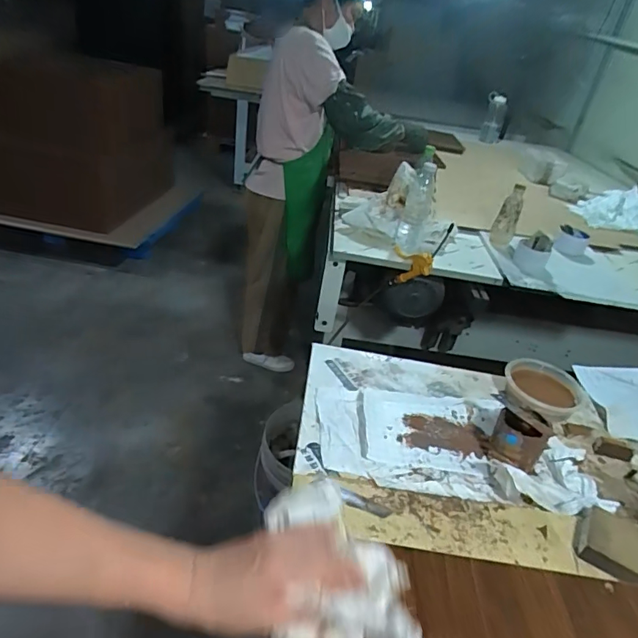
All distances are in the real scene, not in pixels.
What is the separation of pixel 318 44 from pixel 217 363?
1315 millimetres

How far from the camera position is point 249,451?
165.4 centimetres

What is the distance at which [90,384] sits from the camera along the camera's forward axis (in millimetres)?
2079

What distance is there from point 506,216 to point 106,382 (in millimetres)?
1735

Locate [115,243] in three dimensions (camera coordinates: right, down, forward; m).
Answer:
(-1.082, -0.402, 2.554)

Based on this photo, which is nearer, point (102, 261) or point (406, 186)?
point (406, 186)

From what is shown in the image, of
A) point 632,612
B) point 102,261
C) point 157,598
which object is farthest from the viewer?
point 102,261

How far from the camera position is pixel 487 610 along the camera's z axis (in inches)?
16.67

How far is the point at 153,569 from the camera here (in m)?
0.363

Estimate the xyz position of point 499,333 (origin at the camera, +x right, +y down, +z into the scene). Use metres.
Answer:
(0.670, 0.056, 1.778)

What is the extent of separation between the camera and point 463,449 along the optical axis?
691 millimetres

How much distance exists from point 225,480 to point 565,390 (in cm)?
114.6

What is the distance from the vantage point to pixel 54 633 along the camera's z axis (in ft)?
3.692

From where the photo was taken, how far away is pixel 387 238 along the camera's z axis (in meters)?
1.272

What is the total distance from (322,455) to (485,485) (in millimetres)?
221

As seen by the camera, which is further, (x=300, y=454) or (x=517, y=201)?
(x=517, y=201)

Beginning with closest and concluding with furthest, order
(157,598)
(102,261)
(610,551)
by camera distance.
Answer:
(157,598) → (610,551) → (102,261)

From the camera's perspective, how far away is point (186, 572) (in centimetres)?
37.0

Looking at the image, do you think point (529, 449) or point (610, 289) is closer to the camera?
point (529, 449)

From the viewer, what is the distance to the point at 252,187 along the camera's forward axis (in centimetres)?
168.0

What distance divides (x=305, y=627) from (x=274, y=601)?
0.103 ft

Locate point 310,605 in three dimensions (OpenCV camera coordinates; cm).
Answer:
(-0.7, 22.8, 38.1)

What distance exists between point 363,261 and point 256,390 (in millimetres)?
1077
